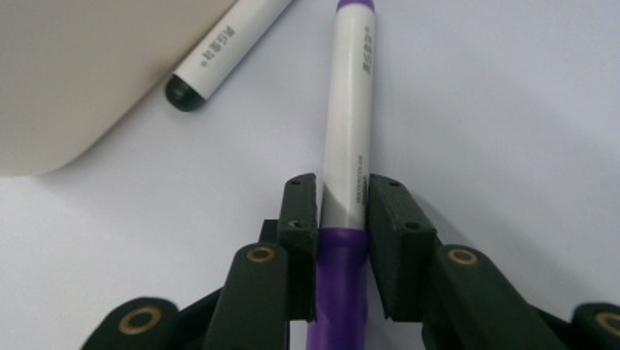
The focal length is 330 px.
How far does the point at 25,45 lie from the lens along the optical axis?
8.3 cm

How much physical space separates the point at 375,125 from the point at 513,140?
0.047 metres

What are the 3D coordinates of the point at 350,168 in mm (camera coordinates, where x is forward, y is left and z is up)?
(93, -11, 2)

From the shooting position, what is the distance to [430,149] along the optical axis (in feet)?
0.381

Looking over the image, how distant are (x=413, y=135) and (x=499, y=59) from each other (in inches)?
1.68

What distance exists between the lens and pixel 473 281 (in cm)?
6.1

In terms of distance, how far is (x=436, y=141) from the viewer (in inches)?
4.59

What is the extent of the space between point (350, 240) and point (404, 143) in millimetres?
47

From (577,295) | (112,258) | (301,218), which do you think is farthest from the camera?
(112,258)

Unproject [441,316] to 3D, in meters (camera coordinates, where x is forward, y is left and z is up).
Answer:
(0.066, -0.026, -0.028)

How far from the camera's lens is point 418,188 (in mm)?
114

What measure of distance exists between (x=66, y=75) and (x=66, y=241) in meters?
0.065

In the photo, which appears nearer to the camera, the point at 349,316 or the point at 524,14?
the point at 349,316

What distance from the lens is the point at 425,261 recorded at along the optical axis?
0.072m

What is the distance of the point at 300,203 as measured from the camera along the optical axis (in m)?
0.083

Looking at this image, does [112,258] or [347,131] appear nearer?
[347,131]

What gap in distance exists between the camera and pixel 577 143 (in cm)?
11.1

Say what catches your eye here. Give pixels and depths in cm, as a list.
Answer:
- purple marker [352, 92]: 9.7 cm
- bin wall [66, 77]: 9.7 cm
